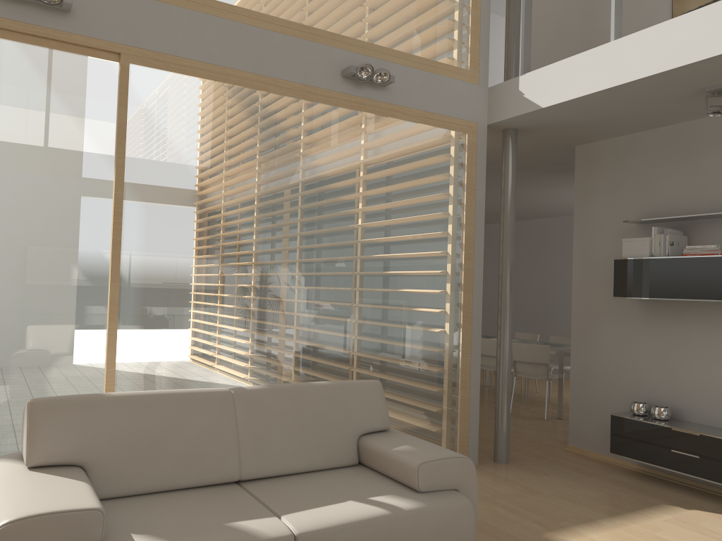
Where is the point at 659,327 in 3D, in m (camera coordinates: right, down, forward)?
(2.31, 0.44, 4.83)

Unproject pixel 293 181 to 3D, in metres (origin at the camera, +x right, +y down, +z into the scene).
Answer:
(-0.44, -0.59, 4.11)

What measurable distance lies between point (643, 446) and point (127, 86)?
167 inches

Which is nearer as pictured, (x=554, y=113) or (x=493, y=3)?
(x=554, y=113)

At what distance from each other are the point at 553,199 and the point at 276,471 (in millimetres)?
6739

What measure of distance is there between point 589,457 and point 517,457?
2.07 feet

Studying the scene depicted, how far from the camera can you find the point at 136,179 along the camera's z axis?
359 centimetres

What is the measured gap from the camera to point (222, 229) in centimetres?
386

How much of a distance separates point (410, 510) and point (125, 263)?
2.08 metres

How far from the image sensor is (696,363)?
457 cm

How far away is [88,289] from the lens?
137 inches

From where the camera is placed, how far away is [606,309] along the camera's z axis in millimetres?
5248

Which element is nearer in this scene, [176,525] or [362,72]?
[176,525]

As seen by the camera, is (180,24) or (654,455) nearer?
(180,24)

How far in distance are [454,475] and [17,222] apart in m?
2.59

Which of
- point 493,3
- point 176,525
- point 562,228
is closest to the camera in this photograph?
point 176,525

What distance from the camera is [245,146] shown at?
3.94 m

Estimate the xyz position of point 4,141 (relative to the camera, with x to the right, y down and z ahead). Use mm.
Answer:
(-1868, -678, 3277)

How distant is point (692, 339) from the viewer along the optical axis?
4.60 metres

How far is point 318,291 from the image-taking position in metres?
4.19

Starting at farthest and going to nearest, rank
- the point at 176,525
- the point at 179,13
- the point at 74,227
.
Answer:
the point at 179,13
the point at 74,227
the point at 176,525

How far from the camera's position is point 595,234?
5376mm

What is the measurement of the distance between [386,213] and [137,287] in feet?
5.89
